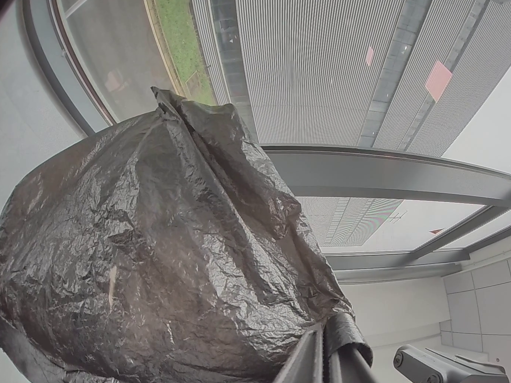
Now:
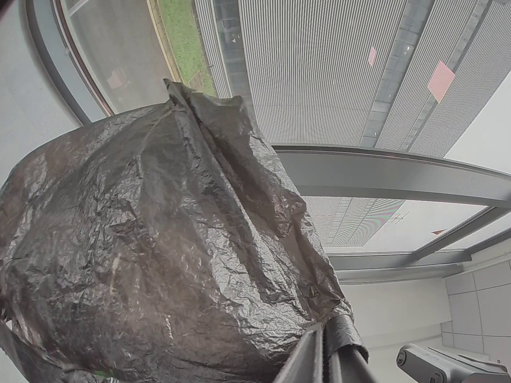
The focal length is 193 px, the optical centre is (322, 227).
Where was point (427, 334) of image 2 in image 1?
[426, 334]
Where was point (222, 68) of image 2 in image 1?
[219, 69]
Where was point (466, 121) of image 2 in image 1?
[464, 120]
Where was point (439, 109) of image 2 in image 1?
[437, 108]
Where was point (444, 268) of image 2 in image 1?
[443, 268]
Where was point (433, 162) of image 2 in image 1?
[431, 162]
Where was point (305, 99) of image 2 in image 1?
[302, 100]
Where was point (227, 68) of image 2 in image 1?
[224, 68]
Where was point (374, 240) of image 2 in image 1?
[373, 240]
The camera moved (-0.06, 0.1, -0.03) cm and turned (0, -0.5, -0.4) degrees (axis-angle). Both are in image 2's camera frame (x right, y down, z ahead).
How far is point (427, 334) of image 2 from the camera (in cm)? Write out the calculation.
Match in image 1: (426, 334)
Lens distortion: too large to triangulate
Estimated depth ~ 262.1 cm
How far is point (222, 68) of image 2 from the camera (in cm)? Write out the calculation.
Match in image 1: (219, 69)
Lens distortion: too large to triangulate
Estimated depth ~ 36.5 cm
